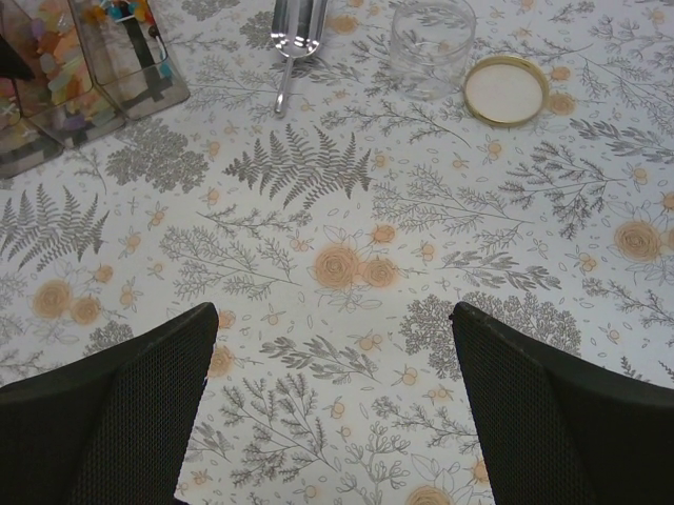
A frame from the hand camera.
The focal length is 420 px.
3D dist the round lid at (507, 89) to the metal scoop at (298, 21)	24 cm.
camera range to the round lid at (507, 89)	44 cm.
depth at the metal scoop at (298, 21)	44 cm.
